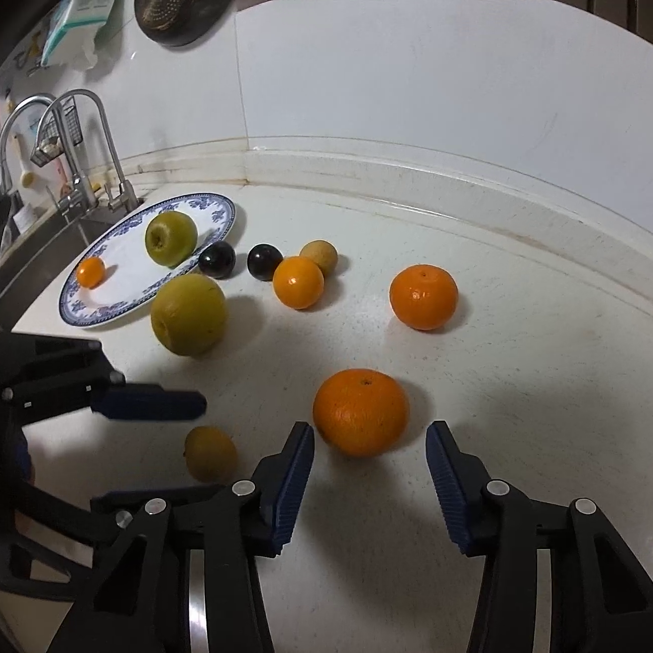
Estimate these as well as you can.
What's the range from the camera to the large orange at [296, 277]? ~18.2 cm
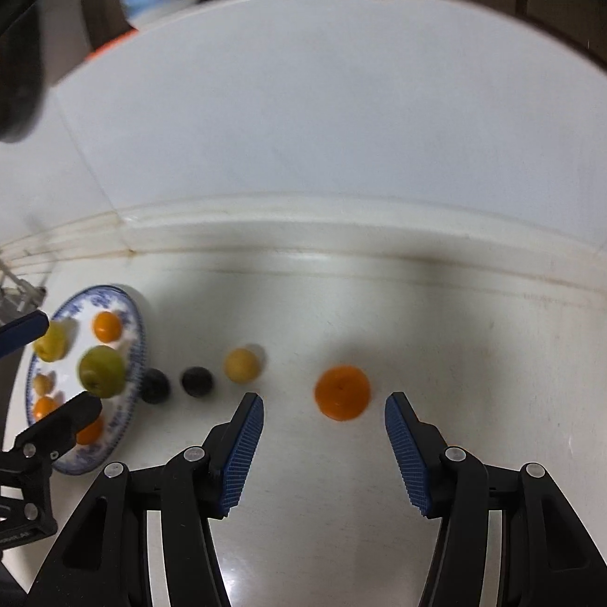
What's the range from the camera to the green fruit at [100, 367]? ~18.9 cm
